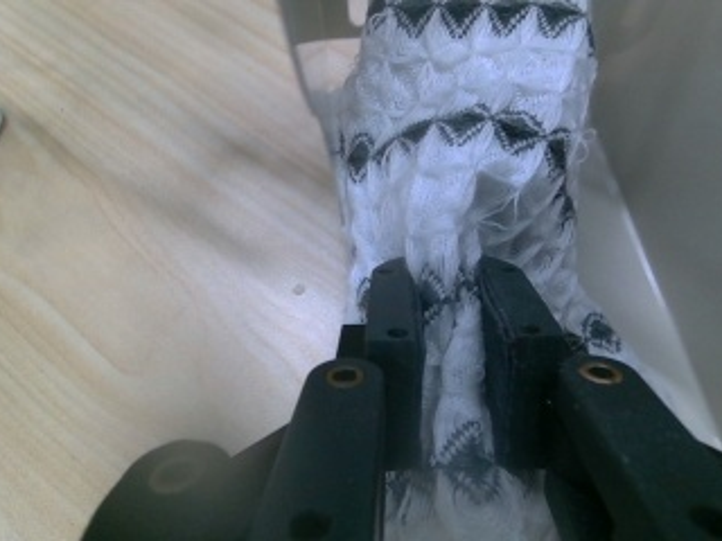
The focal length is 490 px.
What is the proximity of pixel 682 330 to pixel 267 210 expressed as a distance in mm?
132

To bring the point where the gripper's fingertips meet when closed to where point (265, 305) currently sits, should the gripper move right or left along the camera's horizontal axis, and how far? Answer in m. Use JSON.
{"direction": "left", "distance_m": 0.046}

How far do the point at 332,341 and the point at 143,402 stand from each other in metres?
0.054

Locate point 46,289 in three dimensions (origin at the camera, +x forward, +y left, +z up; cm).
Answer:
(15.7, 9.6, -0.6)

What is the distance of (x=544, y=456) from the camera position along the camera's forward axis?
7.7 centimetres

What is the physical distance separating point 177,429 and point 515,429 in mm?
95

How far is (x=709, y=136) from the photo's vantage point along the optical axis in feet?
0.381

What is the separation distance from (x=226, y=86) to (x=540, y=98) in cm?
13.6

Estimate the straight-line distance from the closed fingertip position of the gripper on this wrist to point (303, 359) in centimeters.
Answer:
4.9

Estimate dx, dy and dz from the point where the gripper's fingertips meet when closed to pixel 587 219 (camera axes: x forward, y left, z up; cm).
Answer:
(4.4, -5.7, 2.3)

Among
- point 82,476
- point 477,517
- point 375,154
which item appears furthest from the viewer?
point 82,476

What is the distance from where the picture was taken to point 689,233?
0.417 ft

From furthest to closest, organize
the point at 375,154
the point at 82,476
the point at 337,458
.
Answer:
the point at 82,476 → the point at 375,154 → the point at 337,458

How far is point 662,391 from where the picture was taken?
13.0 centimetres

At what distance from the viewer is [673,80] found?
127 millimetres

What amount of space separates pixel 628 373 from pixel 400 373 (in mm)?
33

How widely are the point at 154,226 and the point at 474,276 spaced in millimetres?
115

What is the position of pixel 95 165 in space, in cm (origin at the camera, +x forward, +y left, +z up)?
(17.8, 9.2, 3.7)

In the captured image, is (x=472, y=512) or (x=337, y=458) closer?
(x=337, y=458)

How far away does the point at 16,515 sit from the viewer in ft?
0.420

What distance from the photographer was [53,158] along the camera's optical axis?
18.0 cm

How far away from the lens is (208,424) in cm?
13.5

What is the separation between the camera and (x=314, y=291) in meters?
0.150

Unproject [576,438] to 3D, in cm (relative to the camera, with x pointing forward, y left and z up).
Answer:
(6.3, -2.9, -2.2)

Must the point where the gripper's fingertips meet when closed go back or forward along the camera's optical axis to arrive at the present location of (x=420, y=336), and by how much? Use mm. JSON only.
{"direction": "back", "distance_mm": 33}

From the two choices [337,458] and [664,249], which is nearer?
[337,458]
